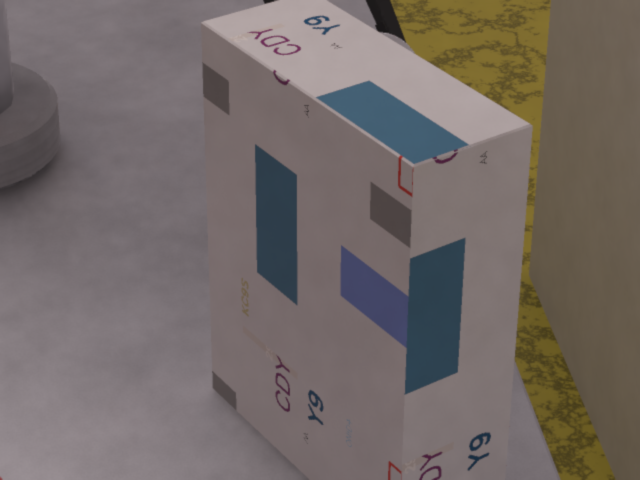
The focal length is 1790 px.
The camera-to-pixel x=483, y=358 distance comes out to 765 mm.
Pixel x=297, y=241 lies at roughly 783 mm from the camera.
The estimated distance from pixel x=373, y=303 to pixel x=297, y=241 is 56 mm.
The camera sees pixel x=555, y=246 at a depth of 2034 mm.
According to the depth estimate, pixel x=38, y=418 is 883 mm from the camera.
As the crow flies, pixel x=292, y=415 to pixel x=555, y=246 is 1231 mm.
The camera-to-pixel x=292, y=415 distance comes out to 838 mm.
